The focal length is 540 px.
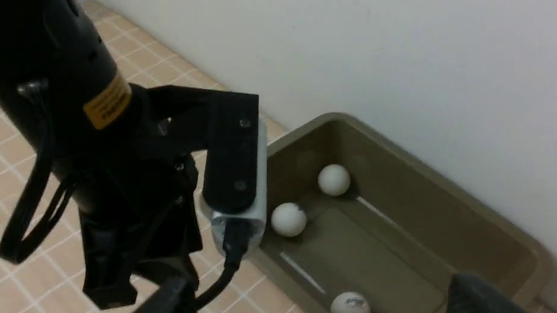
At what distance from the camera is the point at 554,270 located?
1.823 feet

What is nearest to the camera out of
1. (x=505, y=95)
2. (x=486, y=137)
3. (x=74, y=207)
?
(x=505, y=95)

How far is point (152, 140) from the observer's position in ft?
0.913

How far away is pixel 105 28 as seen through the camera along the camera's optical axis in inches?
35.93

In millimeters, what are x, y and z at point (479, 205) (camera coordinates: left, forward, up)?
(-213, 566, -52)

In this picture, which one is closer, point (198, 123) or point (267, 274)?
point (198, 123)

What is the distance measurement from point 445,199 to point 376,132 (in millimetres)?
114

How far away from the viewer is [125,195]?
0.283 metres

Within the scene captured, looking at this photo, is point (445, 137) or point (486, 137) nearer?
point (486, 137)

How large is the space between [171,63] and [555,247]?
0.595 metres

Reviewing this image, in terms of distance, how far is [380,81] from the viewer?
0.593 m

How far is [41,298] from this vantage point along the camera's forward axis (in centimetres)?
57.8

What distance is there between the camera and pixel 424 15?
50.9 cm

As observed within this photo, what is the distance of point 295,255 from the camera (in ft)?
2.030

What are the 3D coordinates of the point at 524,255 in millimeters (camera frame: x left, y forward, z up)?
(-247, 533, -99)

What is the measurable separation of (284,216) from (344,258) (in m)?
0.085

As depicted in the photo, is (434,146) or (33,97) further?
(434,146)

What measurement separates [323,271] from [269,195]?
0.107 metres

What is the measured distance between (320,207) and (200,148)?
40.3cm

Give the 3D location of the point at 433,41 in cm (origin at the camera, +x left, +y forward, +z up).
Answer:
(-14.8, 51.6, 11.0)

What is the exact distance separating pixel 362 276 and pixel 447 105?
209mm

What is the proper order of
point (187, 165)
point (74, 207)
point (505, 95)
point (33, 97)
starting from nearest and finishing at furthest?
point (33, 97) < point (187, 165) < point (505, 95) < point (74, 207)

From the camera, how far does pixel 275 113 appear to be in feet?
2.544
